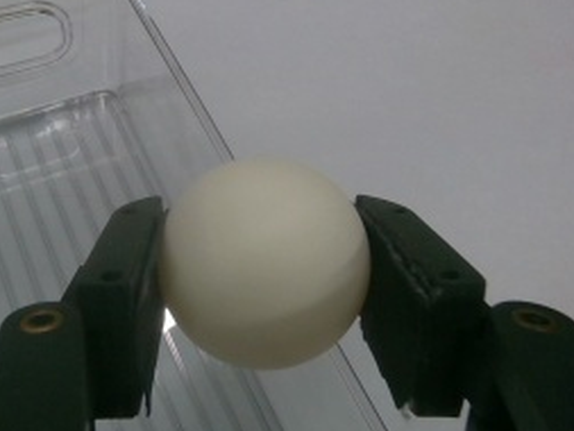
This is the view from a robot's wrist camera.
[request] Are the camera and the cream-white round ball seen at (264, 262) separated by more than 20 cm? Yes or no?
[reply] no
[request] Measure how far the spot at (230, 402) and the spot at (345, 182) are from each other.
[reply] ~12.0 cm
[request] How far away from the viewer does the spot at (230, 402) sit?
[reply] ~19.3 cm
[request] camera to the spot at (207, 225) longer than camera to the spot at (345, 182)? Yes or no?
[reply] no
